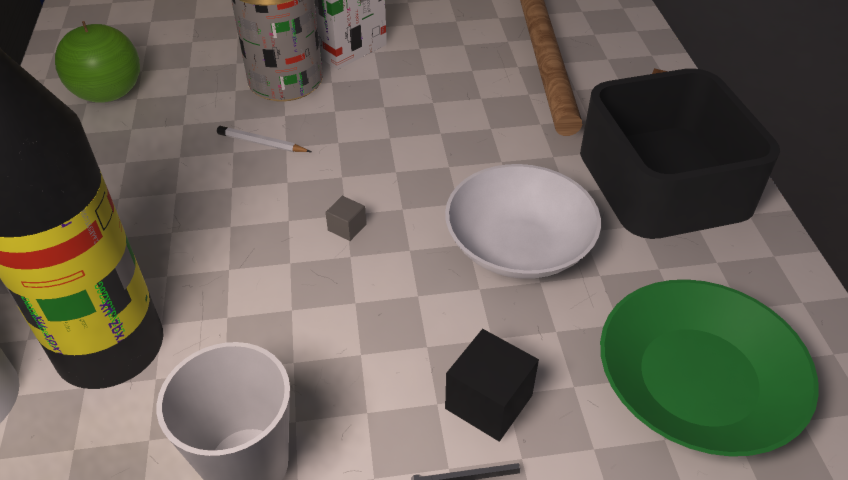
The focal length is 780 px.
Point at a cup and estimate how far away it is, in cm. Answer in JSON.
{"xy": [229, 412], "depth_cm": 49.5}
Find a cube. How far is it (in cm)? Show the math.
Position in the image: (490, 384)
Edges: (466, 421), (512, 345)
Apparent size = √((512 - 466)² + (421 - 345)²) = 89 px
Actual size ≈ 5.9 cm
Distance = focal length × actual size / apparent size = 780 × 5.9 / 89 = 51.7 cm
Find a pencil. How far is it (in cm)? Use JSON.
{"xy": [260, 139], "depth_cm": 70.8}
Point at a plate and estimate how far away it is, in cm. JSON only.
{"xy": [709, 367], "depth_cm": 54.2}
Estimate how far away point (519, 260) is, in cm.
61.0
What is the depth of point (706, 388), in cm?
53.0
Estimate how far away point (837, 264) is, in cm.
143.9
